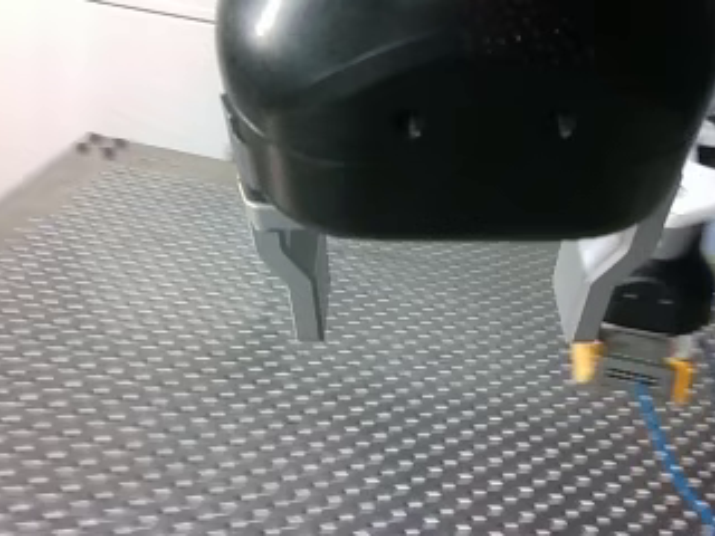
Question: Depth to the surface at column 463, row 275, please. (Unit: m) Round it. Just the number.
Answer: 0.65

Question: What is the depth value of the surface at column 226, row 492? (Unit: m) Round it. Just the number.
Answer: 0.41

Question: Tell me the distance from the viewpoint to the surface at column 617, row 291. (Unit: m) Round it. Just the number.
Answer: 0.36

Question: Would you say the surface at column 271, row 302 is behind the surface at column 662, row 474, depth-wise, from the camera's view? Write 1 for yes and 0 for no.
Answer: 1

